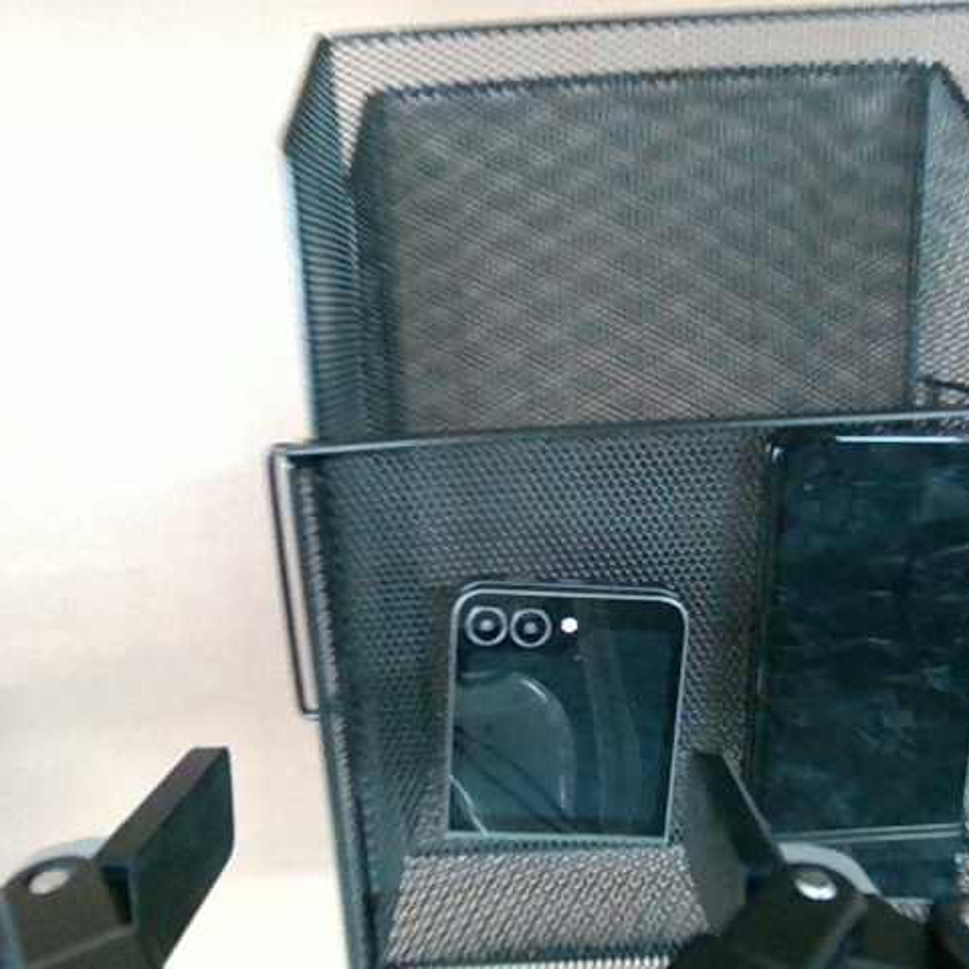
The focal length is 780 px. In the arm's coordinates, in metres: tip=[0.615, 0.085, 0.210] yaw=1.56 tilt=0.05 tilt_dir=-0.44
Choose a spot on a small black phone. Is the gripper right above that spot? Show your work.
Small black phone: at (564, 667)
Spot straight below the gripper: (485, 637)
Error right in the image ≈ 0.024 m
Error up in the image ≈ -0.009 m
Image right, in the arm's axes = (cos(yaw), sin(yaw)) = (cos(1.56), sin(1.56)) = (0.011, 1.000)
Image up, in the arm's axes = (-sin(yaw), cos(yaw)) = (-1.000, 0.011)
Move = error right · image right + error up · image up = 0.024 · (0.011, 1.000) + (-0.009) · (-1.000, 0.011) = (0.009, 0.024) m
New position = tip + move = (0.615, 0.085) + (0.009, 0.024) = (0.624, 0.109) m
Length of the move = √(0.009² + 0.024²) = 0.026 m
Lined up (within 0.02 m)? 0.026 ≥ 0.02, so no
